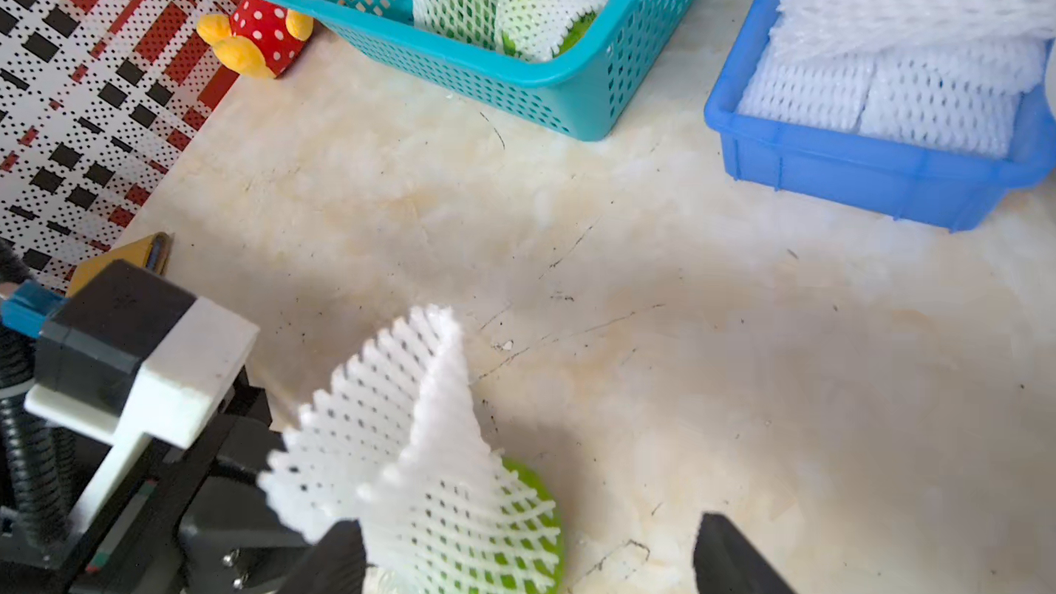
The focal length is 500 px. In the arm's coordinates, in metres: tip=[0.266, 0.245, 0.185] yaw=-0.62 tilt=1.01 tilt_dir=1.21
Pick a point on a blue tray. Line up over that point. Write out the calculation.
Blue tray: pixel (881, 174)
Spot straight below the gripper: (657, 560)
Error right in the image ≈ 0.125 m
Error up in the image ≈ 0.147 m
Image right, in the arm's axes = (cos(yaw), sin(yaw)) = (cos(-0.62), sin(-0.62)) = (0.814, -0.581)
Image up, in the arm's axes = (-sin(yaw), cos(yaw)) = (0.581, 0.814)
Move = error right * image right + error up * image up = 0.125 * (0.814, -0.581) + 0.147 * (0.581, 0.814) = (0.187, 0.047) m
Goal = tip + move = (0.266, 0.245) + (0.187, 0.047) = (0.453, 0.292) m
Distance to move = sqrt(0.187^2 + 0.047^2) = 0.193 m
Lined up before the move (within 0.02 m)? 0.193 >= 0.02, so no
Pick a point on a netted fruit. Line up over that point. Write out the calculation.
Netted fruit: pixel (496, 566)
Spot straight below the gripper: (657, 560)
Error right in the image ≈ -0.058 m
Error up in the image ≈ -0.002 m
Image right, in the arm's axes = (cos(yaw), sin(yaw)) = (cos(-0.62), sin(-0.62)) = (0.814, -0.581)
Image up, in the arm's axes = (-sin(yaw), cos(yaw)) = (0.581, 0.814)
Move = error right * image right + error up * image up = -0.058 * (0.814, -0.581) + (-0.002) * (0.581, 0.814) = (-0.048, 0.032) m
Goal = tip + move = (0.266, 0.245) + (-0.048, 0.032) = (0.218, 0.277) m
Distance to move = sqrt((-0.048)^2 + 0.032^2) = 0.058 m
Lined up before the move (within 0.02 m)? 0.058 >= 0.02, so no
